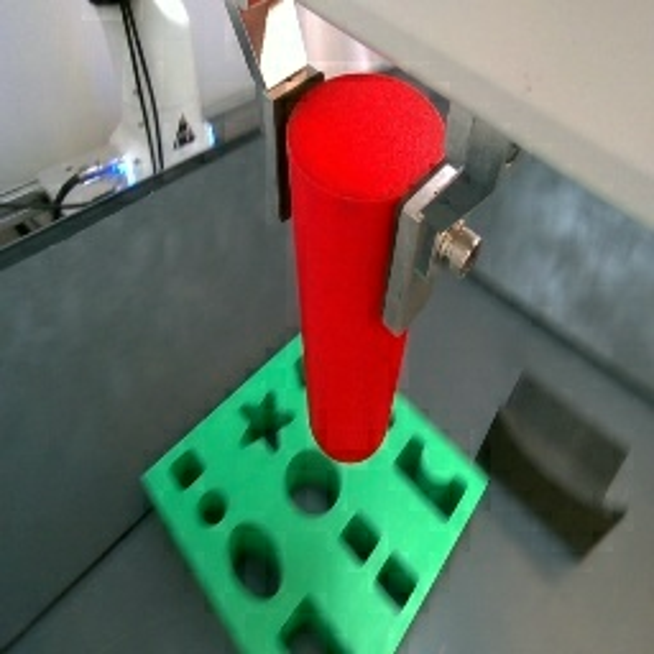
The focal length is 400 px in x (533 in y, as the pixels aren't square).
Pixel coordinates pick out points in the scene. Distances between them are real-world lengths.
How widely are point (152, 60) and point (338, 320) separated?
511mm

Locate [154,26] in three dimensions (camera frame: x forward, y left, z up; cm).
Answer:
(50.1, 20.8, 28.8)

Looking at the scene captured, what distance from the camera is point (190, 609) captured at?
35.2cm

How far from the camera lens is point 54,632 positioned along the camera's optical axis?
33.8cm

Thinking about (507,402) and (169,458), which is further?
(507,402)

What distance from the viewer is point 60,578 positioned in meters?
0.348

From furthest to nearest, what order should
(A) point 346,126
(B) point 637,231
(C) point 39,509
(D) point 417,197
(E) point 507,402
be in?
1. (B) point 637,231
2. (E) point 507,402
3. (C) point 39,509
4. (A) point 346,126
5. (D) point 417,197

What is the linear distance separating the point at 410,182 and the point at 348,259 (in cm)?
2.5

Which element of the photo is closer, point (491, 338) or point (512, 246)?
point (491, 338)

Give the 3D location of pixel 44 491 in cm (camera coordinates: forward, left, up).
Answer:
(34.4, 23.9, -10.6)

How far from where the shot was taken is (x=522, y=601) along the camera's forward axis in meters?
0.370

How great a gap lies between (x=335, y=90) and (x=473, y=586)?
14.55 inches

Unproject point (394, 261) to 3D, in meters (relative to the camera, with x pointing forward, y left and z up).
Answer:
(0.116, -0.022, 0.015)

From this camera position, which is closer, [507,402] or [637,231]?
[507,402]

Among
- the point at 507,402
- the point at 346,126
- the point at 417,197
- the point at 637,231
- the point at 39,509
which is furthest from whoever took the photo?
the point at 637,231

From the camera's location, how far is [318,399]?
190 mm

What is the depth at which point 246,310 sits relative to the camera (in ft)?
1.522

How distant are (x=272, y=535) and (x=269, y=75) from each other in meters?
0.289

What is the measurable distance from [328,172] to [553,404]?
44.8 cm

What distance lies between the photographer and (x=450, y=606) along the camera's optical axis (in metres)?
0.365

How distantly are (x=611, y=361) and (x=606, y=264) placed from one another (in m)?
0.100

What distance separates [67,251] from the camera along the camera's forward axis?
1.192ft

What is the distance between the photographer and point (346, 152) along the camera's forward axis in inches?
4.75
